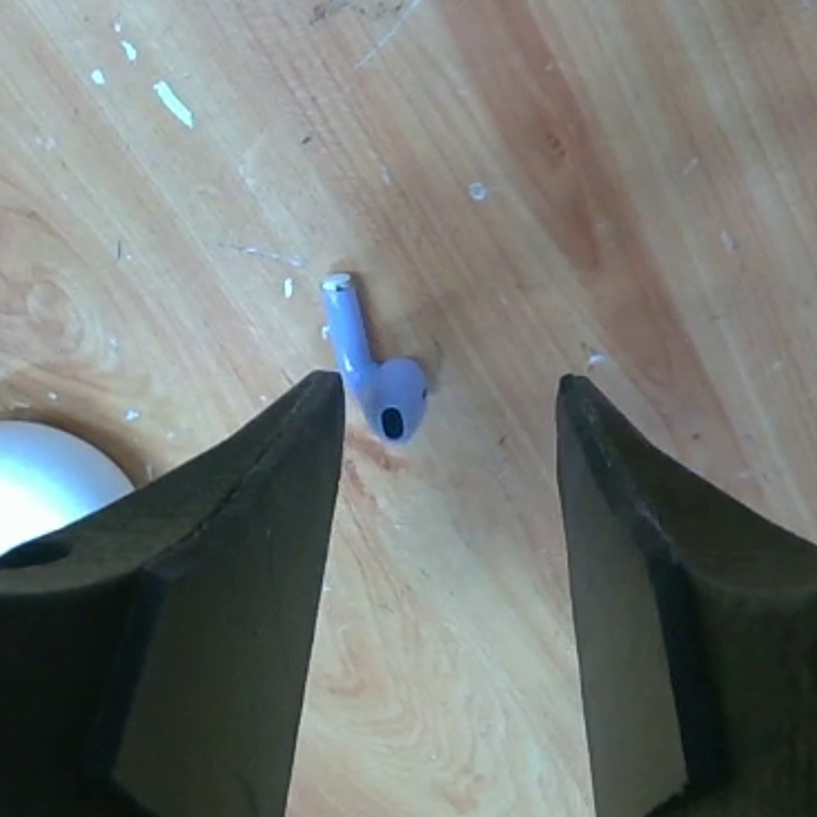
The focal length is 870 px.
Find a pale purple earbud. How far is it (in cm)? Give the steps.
Pixel: (390, 388)
Edges: (326, 279), (415, 431)
Span in pixels = sqrt((415 - 326)^2 + (431 - 279)^2) = 176 px
True span ≈ 3.3 cm
Depth = focal length * true span / span in pixels = 870 * 3.3 / 176 = 16.3 cm
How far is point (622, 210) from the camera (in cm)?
15.2
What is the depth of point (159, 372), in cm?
17.1
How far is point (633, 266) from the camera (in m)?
0.157
